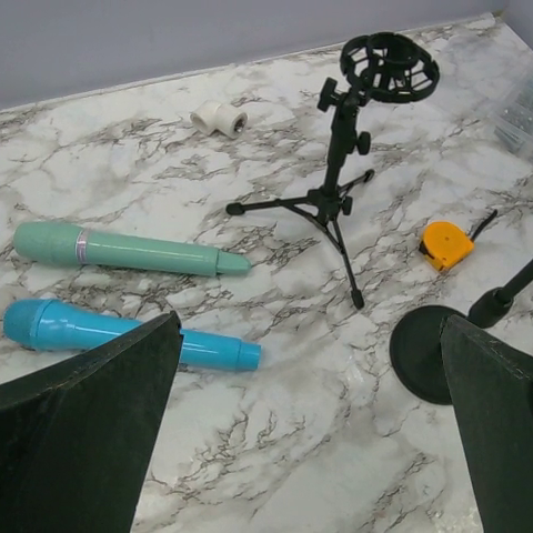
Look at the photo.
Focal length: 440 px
Input: Which direction, left or right as seen by the camera, moves the green microphone at column 126, row 248 horizontally farther from the orange tape measure?
Output: left
Input: To push the white fitting closer to the green microphone at column 126, row 248, which way in the camera image should the gripper shove it, right or left?
Output: left
Input: Which way do you tap the orange tape measure, left or right in this view, to open the gap between it and the blue microphone at column 74, row 327?
Output: right
Input: Suppose a light puff of air blows the blue microphone at column 74, row 327 slightly toward the camera's left. Do the blue microphone at column 74, row 327 and the white fitting end up closer together or further apart?
Output: further apart
